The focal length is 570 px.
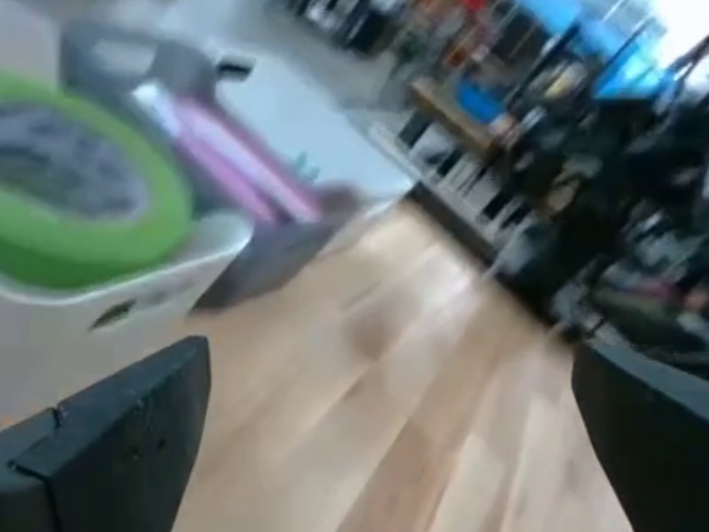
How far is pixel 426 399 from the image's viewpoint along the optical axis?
428 millimetres

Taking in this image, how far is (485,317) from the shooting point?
62.4 centimetres

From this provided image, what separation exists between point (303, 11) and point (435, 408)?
4881mm

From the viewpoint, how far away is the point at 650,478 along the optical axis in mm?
84

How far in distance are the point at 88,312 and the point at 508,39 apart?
4.15 metres

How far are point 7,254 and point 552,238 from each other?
65.8 centimetres

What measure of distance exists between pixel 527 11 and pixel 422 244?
3682 millimetres

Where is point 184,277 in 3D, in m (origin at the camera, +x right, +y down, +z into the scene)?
(-0.074, 0.005, 0.244)

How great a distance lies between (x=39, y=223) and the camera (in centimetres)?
20.5

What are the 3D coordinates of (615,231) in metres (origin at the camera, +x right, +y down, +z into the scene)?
(0.311, -0.040, 0.681)

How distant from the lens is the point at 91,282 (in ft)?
0.69

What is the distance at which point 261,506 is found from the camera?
0.27 meters

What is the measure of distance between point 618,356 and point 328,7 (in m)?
4.96

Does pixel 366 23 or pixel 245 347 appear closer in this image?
pixel 245 347

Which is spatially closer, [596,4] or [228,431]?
[228,431]

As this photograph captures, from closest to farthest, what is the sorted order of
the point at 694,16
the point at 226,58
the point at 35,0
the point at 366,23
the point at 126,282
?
the point at 126,282 → the point at 226,58 → the point at 35,0 → the point at 694,16 → the point at 366,23

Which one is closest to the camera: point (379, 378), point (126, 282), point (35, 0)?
point (126, 282)

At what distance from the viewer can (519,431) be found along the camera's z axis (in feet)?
1.57

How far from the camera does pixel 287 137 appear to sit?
1.923 feet

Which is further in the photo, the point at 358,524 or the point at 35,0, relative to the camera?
the point at 35,0

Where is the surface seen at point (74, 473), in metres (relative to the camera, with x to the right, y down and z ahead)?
(-0.030, 0.022, 0.059)

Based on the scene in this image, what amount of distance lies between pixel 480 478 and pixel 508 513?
2.8 centimetres

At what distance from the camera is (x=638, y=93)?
1.837 feet
